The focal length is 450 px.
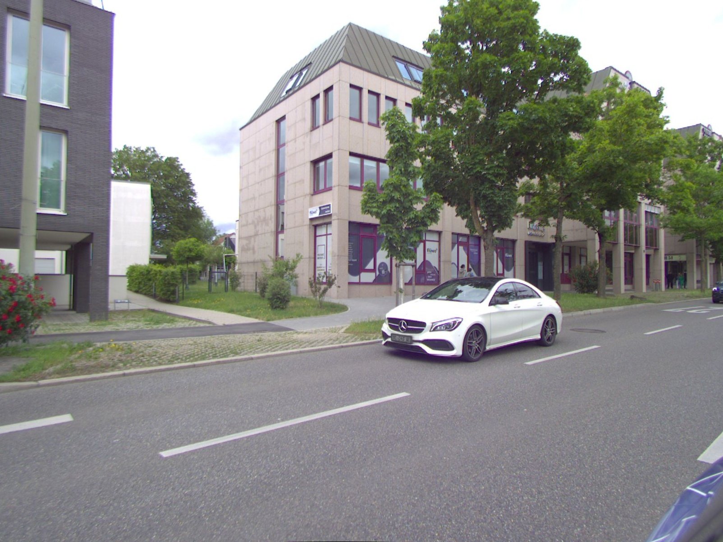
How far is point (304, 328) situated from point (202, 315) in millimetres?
4890

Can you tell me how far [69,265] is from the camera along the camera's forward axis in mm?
19928

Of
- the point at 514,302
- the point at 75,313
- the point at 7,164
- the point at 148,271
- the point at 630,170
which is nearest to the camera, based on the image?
the point at 514,302

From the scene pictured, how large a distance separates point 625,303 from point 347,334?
47.1ft

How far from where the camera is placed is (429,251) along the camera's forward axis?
2559cm

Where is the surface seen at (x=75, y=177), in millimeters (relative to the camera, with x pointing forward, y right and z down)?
(14553, -9580, -3014)

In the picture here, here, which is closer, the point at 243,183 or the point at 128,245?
the point at 243,183

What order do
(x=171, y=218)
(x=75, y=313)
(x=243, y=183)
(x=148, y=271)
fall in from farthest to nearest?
(x=171, y=218) > (x=243, y=183) > (x=148, y=271) > (x=75, y=313)

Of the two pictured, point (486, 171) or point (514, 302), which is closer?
point (514, 302)

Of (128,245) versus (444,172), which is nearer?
(444,172)

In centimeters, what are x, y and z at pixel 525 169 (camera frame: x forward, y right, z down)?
(1741, 626, -375)

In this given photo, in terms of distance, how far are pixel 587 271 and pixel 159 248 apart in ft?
127

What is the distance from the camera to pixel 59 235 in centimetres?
1647

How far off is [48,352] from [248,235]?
22.7 meters

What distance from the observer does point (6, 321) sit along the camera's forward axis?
21.4 ft

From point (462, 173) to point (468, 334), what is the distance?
1010 centimetres

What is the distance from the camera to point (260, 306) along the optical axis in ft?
58.0

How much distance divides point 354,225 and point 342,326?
1058 cm

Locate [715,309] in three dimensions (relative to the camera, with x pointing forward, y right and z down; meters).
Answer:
(18.29, 13.88, 1.46)

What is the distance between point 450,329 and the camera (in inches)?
300

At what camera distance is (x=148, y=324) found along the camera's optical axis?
43.7 ft

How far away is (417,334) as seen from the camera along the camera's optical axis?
786 centimetres

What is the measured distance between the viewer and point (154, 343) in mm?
9071
